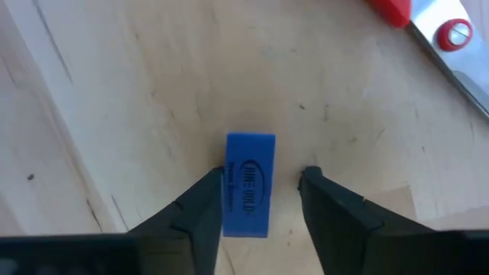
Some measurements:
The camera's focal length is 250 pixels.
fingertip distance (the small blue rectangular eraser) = 0.02 meters
